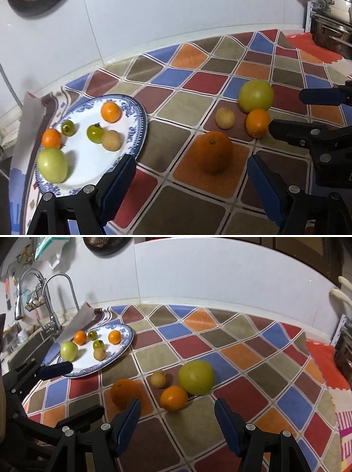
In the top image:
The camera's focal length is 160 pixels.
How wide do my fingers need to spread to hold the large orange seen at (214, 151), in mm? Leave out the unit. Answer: 39
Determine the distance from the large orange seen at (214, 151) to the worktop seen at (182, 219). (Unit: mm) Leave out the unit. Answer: 72
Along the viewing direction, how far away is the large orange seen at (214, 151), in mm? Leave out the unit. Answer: 148
